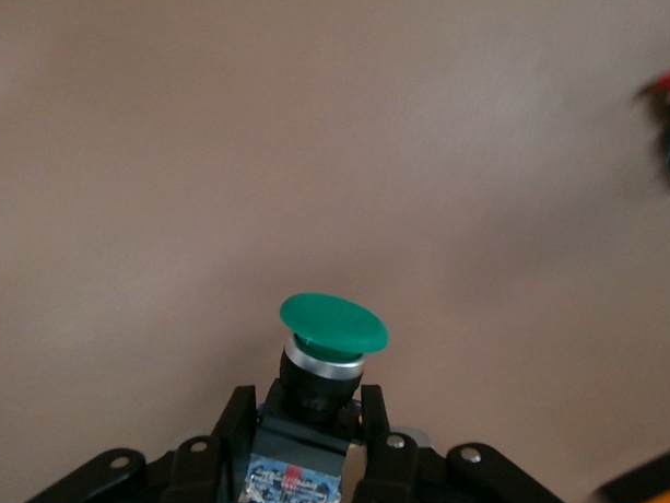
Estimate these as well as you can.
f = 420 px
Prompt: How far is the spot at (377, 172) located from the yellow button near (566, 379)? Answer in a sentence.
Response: I can't spot any yellow button.

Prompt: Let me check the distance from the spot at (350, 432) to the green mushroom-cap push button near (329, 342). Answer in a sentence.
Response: A string stretched from the spot at (350, 432) to the green mushroom-cap push button near (329, 342) would measure 3.6 cm.

